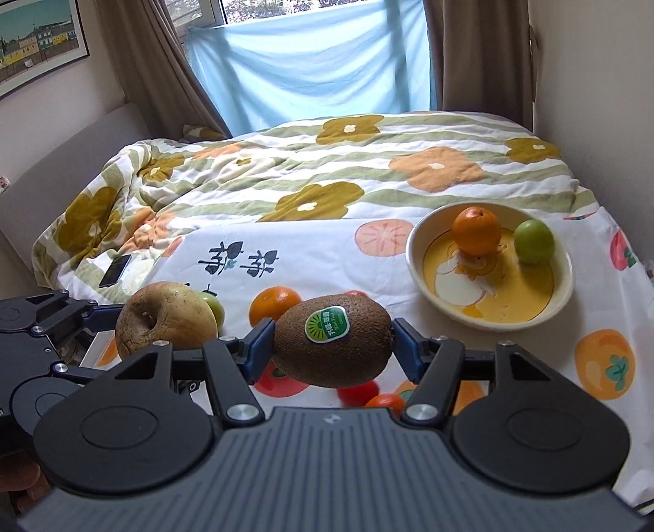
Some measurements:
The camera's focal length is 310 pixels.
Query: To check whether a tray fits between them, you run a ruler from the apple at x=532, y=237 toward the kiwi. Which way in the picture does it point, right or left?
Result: Left
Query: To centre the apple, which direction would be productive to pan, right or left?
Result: Right
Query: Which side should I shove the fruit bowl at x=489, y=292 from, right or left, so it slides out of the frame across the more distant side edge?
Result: Right
